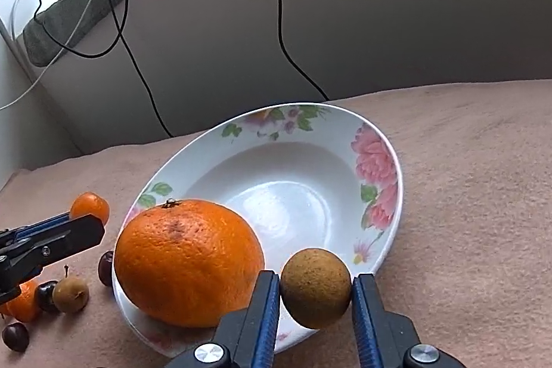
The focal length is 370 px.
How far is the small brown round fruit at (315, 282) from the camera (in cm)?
12.3
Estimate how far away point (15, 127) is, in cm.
47.7
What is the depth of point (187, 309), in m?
0.143
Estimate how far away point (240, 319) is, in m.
0.094
